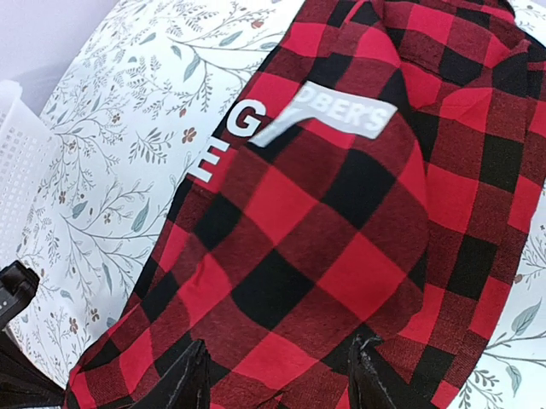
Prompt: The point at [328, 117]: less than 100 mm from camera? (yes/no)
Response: No

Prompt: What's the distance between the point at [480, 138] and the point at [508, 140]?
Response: Approximately 23 mm

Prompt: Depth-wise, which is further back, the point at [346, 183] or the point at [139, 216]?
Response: The point at [139, 216]

